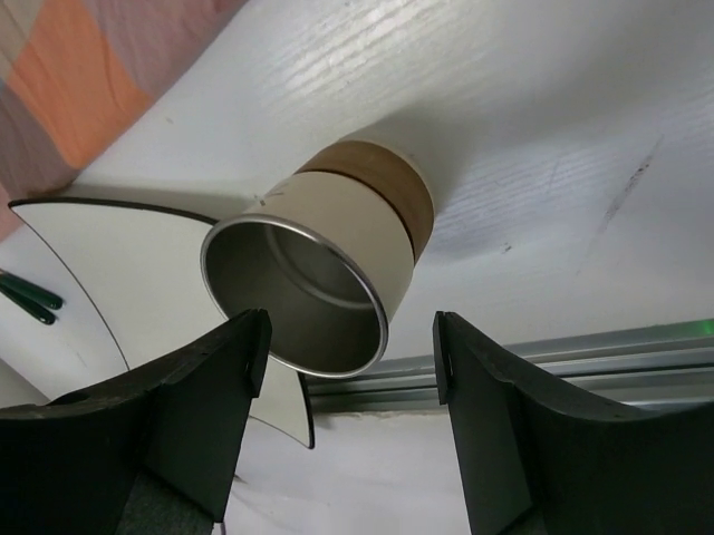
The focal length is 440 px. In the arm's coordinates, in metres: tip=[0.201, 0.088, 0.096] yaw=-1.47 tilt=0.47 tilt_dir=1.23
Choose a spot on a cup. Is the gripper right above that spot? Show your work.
Cup: at (360, 253)
Spot straight below the gripper: (422, 214)
Gap right in the image ≈ -0.001 m
Gap up in the image ≈ 0.020 m (as if seen from straight overhead; perspective puts the point's pixel below the landing spot)
Image right, in the arm's axes = (cos(yaw), sin(yaw)) = (cos(-1.47), sin(-1.47)) = (0.101, -0.995)
Image up, in the arm's axes = (-sin(yaw), cos(yaw)) = (0.995, 0.101)
Move = gap right × image right + gap up × image up = -0.001 × (0.101, -0.995) + 0.020 × (0.995, 0.101) = (0.020, 0.003) m
New position = tip + move = (0.201, 0.088) + (0.020, 0.003) = (0.221, 0.091) m
Distance to move = √(0.020² + 0.003²) = 0.02022 m
Lined up (within 0.02 m)? 0.02022 ≥ 0.02, so no
